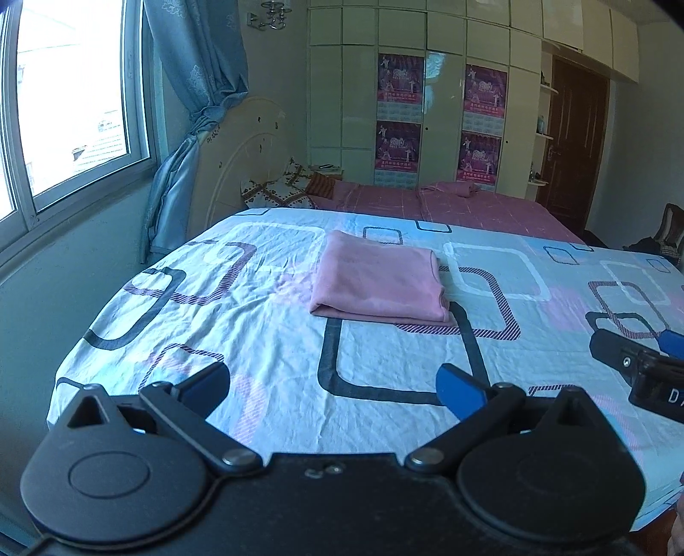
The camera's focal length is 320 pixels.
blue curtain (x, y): (193, 129)
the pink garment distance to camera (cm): 52
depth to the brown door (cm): 245
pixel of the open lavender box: Can't see any open lavender box.
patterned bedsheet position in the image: (265, 350)
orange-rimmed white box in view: No.
